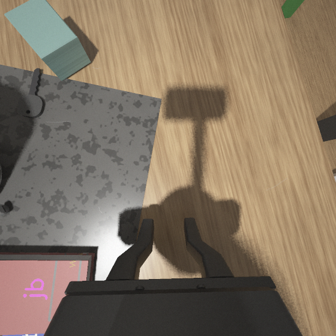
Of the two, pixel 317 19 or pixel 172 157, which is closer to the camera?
pixel 172 157

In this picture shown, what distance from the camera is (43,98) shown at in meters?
0.145

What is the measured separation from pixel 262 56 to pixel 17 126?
0.289 m

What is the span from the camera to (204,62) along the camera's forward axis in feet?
0.550

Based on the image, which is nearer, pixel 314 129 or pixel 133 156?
pixel 133 156

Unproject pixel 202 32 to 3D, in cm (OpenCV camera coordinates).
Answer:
(4.2, -16.7, 17.1)

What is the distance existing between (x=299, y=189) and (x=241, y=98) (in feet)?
0.417

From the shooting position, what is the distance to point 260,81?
0.172 meters

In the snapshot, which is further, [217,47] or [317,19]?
[317,19]

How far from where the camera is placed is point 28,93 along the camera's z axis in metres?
0.144

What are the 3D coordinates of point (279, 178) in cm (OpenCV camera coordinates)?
(12.9, 1.2, 16.2)

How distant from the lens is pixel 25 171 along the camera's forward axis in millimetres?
136

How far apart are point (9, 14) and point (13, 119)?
0.289 ft

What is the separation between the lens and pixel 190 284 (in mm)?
80

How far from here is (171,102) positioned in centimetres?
15.9

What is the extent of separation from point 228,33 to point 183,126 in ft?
0.444

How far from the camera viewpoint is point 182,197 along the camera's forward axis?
150mm
